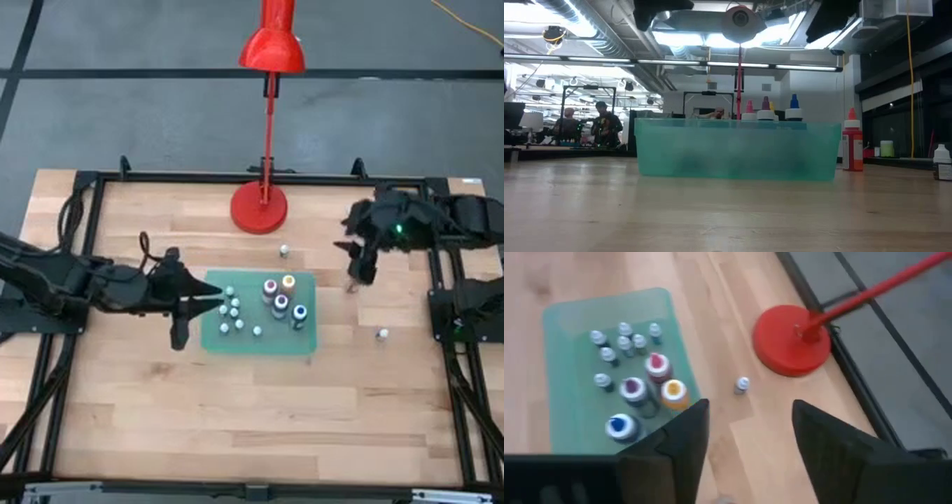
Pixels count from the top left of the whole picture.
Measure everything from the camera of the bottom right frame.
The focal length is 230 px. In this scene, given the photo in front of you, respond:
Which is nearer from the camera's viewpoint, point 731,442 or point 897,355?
point 731,442

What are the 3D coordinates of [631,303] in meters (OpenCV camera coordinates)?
(-0.160, -0.124, 0.376)

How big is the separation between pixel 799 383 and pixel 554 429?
1.318 feet

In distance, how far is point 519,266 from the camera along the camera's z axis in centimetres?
43.5

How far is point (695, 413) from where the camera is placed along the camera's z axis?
90 millimetres

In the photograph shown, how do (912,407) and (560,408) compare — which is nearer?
(560,408)

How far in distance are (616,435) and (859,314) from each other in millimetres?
1883

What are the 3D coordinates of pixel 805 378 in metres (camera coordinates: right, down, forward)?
(0.145, 0.000, 0.420)

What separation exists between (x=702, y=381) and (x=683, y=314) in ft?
0.468

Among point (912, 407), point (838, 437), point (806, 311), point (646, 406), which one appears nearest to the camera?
point (838, 437)

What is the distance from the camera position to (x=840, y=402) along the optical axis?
1.346 feet

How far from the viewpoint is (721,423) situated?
36.8 centimetres

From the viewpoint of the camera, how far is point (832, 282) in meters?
1.799

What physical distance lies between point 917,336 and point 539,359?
2.161 meters

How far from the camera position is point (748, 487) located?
337 millimetres

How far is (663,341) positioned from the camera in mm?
411

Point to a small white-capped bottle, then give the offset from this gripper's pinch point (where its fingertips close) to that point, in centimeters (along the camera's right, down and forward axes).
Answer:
[742,384], offset (1.4, -1.0, 24.7)

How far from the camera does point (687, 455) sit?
0.075 meters
